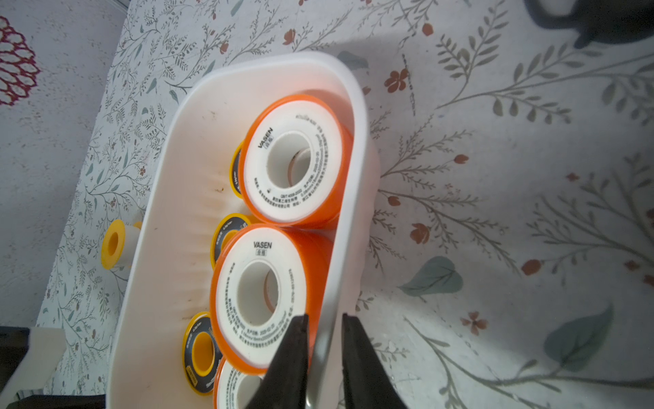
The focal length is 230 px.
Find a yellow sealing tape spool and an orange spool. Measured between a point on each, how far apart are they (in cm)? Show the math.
Yellow sealing tape spool: pixel (201, 352), depth ≈ 18.4 cm
Orange spool: pixel (296, 131), depth ≈ 13.2 cm
Gap in the image plane ≈ 17.3 cm
Depth gap = 18.4 − 13.2 = 5.2 cm
Distance = √(gap in the image plane² + depth gap²) = √(17.3² + 5.2²) = 18.1 cm
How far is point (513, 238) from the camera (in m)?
0.117
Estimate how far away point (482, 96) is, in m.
0.135
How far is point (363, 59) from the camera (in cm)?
18.0
